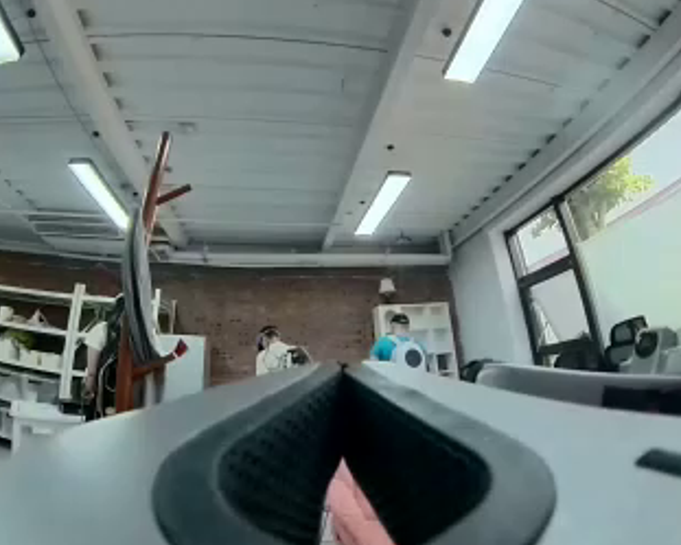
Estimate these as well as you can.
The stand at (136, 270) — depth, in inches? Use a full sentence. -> The camera is separated from the stand at (136, 270) by 23.7 in.
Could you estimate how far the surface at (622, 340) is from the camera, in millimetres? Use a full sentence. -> Relative to the camera, the surface at (622, 340) sits at a depth of 2084 mm.
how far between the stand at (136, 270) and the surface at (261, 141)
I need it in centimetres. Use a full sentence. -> The vector from the stand at (136, 270) to the surface at (261, 141) has a length of 221.8 cm.
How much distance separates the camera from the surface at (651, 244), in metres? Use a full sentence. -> Relative to the camera, the surface at (651, 244) sits at a depth of 2.317 m.
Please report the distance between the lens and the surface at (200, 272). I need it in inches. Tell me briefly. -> The surface at (200, 272) sits 168.6 in from the camera.
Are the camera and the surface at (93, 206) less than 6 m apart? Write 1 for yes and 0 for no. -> 1
